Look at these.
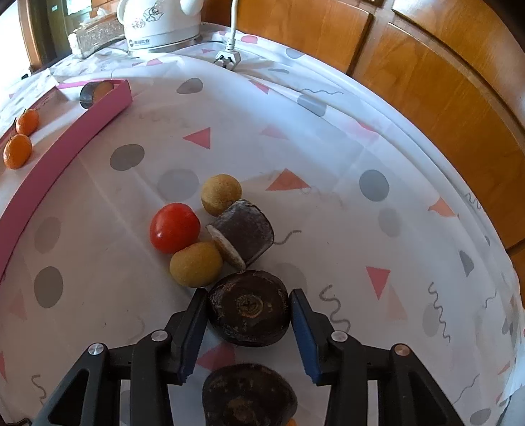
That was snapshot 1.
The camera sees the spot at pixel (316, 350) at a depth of 66 mm.
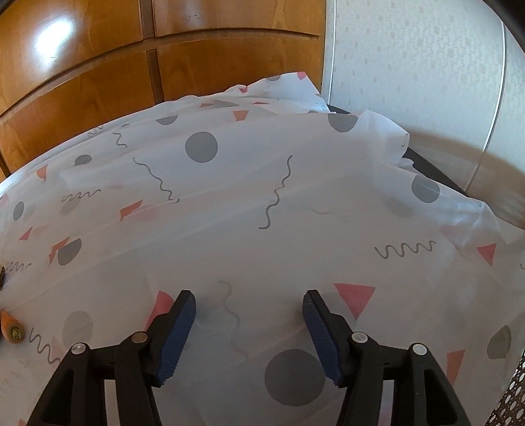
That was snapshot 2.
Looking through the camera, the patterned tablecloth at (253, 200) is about 178 mm away.
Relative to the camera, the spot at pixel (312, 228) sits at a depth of 160 mm.
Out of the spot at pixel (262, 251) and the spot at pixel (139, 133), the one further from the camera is the spot at pixel (139, 133).
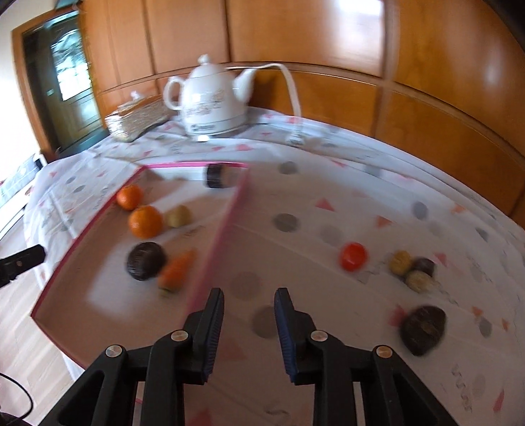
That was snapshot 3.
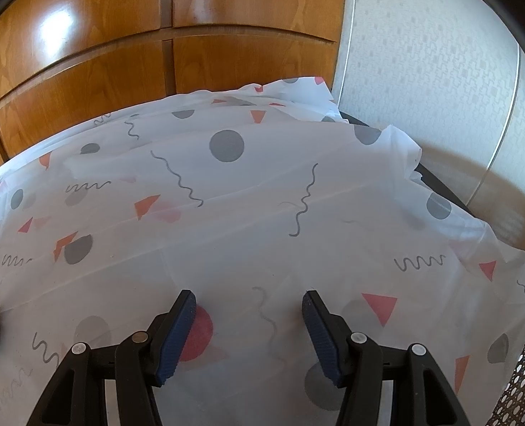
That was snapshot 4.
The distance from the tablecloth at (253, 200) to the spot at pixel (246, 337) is 108 mm.
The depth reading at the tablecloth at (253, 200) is 180 mm.
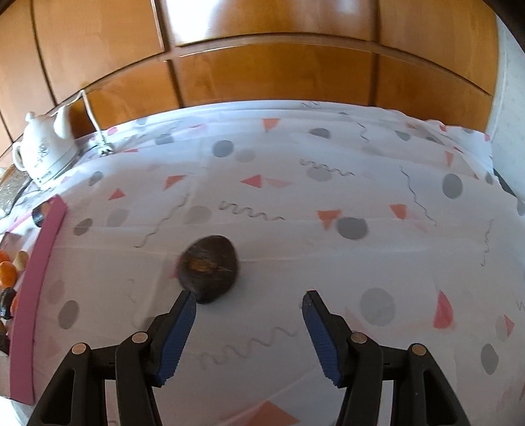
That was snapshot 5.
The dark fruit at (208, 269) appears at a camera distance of 141 mm.
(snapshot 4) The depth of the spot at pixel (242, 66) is 364 mm.
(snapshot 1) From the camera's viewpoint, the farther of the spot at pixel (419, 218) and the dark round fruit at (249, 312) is the spot at pixel (419, 218).
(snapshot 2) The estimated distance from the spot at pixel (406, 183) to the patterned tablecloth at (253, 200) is 146 mm.
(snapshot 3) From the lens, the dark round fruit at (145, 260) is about 185 mm away.
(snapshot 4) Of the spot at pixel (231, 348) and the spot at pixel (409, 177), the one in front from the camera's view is the spot at pixel (231, 348).
